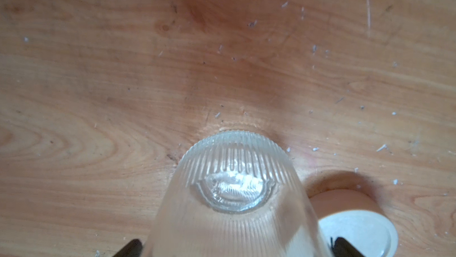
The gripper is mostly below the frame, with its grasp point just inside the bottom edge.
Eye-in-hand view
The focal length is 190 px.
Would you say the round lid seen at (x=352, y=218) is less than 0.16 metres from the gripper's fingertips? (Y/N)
Y
